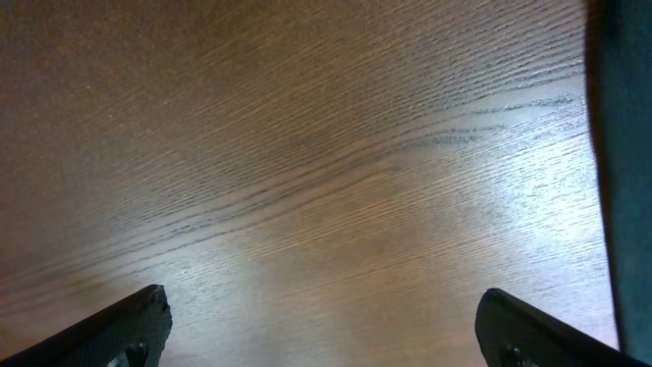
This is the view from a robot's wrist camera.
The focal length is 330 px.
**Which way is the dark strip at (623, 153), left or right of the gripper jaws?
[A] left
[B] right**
B

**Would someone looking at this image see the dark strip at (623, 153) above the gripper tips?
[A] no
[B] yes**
B

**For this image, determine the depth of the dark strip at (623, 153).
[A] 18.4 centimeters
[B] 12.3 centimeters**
A

